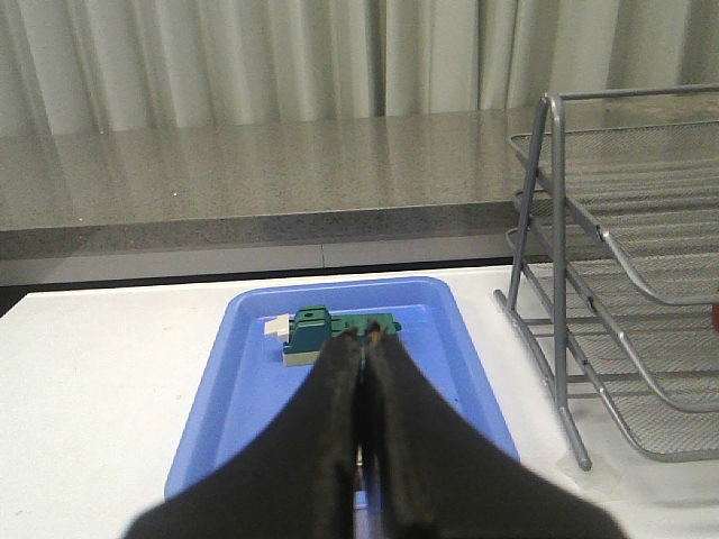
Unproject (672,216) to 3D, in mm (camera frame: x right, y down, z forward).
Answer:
(273, -25, 487)

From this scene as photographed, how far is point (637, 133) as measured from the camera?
0.639 m

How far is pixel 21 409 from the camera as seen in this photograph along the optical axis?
1.796ft

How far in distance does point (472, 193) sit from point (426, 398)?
684 millimetres

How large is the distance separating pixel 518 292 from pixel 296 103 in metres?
0.751

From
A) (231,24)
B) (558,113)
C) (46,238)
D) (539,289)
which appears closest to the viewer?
(558,113)

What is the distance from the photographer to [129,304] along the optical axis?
72.5 centimetres

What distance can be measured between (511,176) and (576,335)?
0.299m

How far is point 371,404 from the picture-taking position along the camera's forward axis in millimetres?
99

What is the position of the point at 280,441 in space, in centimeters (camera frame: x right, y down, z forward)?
(-1.1, 2.7, 7.5)

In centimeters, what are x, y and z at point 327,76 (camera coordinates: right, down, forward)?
(-7.3, -37.1, 122.2)

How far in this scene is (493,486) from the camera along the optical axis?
6.4 centimetres

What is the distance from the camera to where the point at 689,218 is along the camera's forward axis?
478 mm

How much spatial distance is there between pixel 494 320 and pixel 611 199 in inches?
7.47

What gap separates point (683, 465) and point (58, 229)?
2.437 feet

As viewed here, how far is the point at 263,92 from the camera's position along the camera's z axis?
4.005ft

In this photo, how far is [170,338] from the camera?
645mm

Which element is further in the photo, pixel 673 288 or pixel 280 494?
pixel 673 288

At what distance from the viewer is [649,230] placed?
467 mm

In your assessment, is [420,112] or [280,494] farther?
[420,112]

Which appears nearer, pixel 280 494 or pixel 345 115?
pixel 280 494

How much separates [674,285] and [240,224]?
1.695 feet

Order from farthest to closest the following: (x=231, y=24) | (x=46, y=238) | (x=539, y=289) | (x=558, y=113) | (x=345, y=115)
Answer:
(x=345, y=115)
(x=231, y=24)
(x=46, y=238)
(x=539, y=289)
(x=558, y=113)
